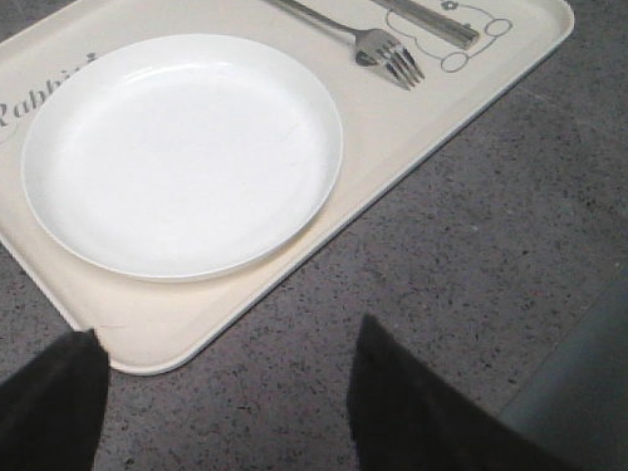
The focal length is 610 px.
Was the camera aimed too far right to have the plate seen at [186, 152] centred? Yes
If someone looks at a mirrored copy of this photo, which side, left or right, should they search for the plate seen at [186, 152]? Right
